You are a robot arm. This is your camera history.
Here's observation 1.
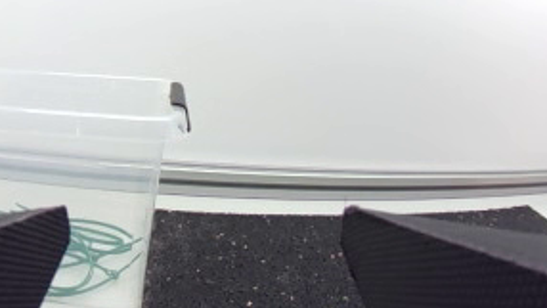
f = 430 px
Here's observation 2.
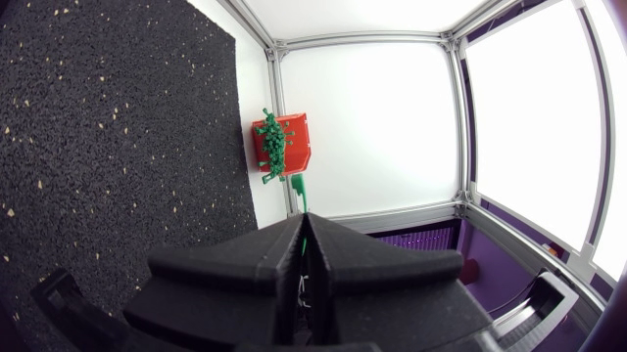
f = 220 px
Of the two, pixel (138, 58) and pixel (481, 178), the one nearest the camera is pixel (138, 58).
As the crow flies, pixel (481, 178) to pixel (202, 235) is 0.94 m.
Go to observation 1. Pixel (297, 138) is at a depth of 0.67 m.
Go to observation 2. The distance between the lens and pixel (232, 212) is 0.38 m.
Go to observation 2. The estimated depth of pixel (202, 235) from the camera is 0.27 m.
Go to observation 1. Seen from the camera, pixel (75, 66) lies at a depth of 0.56 m.
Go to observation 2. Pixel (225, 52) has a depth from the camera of 0.40 m.
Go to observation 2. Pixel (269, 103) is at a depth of 0.77 m.
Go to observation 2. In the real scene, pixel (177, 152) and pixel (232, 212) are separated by 0.17 m, point to point.
